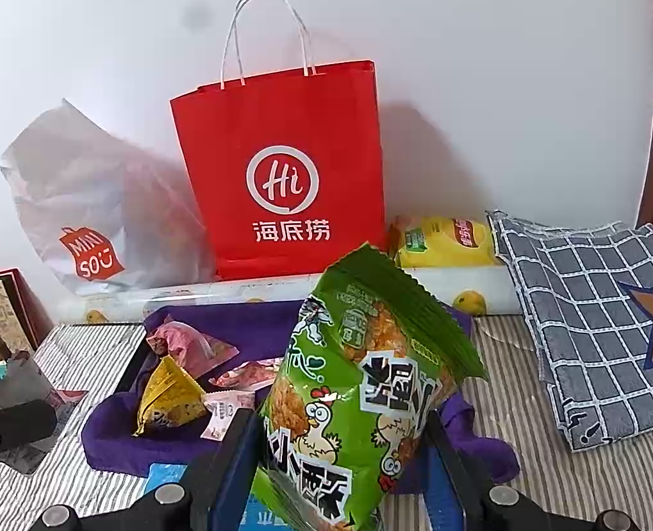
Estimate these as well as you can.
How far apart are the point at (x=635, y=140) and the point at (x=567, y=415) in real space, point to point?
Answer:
47.4 cm
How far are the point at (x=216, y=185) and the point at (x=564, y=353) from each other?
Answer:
41.8 cm
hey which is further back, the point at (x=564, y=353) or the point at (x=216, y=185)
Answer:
The point at (x=216, y=185)
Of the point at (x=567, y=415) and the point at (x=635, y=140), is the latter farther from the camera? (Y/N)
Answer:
Y
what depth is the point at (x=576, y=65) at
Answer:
42.9 cm
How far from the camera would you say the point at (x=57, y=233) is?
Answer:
45.8 cm
